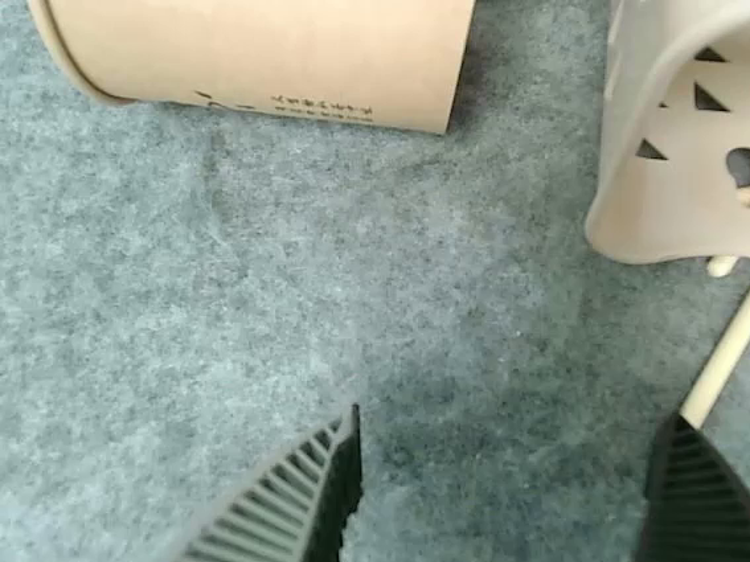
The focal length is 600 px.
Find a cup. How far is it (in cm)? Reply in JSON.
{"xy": [266, 54], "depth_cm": 12.2}
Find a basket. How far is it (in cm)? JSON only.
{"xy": [714, 132], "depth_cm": 14.8}
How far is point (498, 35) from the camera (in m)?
0.158
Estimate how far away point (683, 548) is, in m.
0.085
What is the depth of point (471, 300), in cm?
14.5
